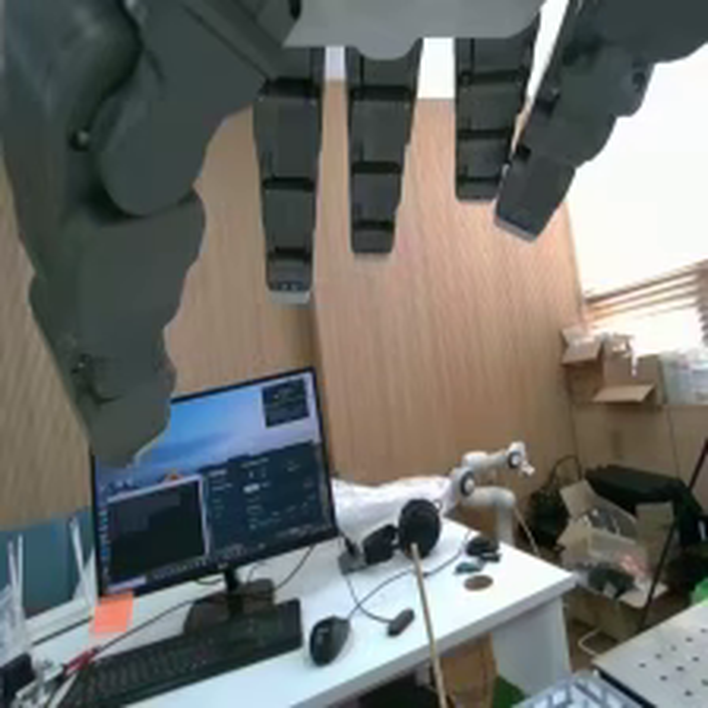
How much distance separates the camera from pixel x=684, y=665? Roughly 47.4 centimeters from the viewpoint.
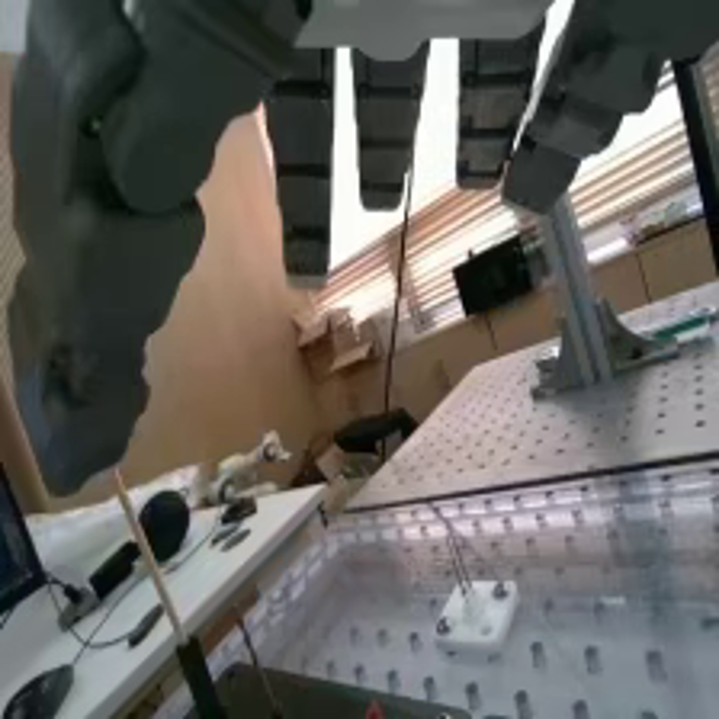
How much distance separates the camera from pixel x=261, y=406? Roughly 321.5 centimeters from the viewpoint.
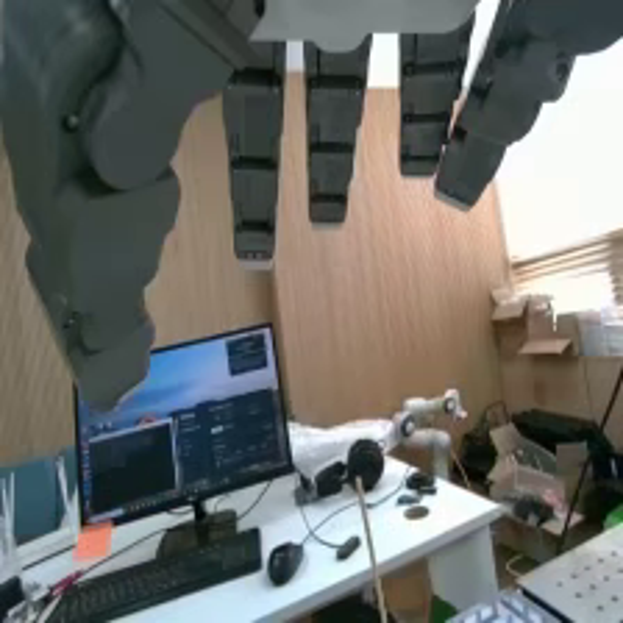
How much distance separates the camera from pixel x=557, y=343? Roughly 279.4 centimeters from the viewpoint.
